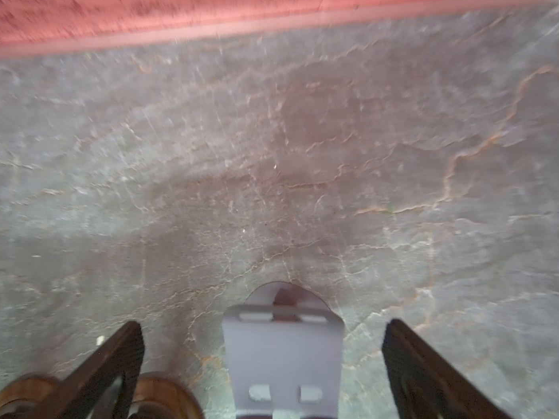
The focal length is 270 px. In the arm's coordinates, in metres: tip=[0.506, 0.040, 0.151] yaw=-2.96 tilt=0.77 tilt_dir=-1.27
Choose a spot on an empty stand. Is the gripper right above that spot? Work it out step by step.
Empty stand: pixel (282, 366)
Where the gripper would land: (264, 321)
Gap right in the image: about 0.008 m
Gap up in the image: about -0.023 m
Image right, in the arm's axes = (cos(yaw), sin(yaw)) = (cos(-2.96), sin(-2.96)) = (-0.984, -0.181)
Image up, in the arm's axes = (-sin(yaw), cos(yaw)) = (0.181, -0.984)
Move = gap right * image right + gap up * image up = 0.008 * (-0.984, -0.181) + (-0.023) * (0.181, -0.984) = (-0.012, 0.021) m
Target = tip + move = (0.506, 0.040) + (-0.012, 0.021) = (0.494, 0.061) m
Length of the move = sqrt((-0.012)^2 + 0.021^2) = 0.024 m
Lined up (within 0.02 m)? 0.024 >= 0.02, so no
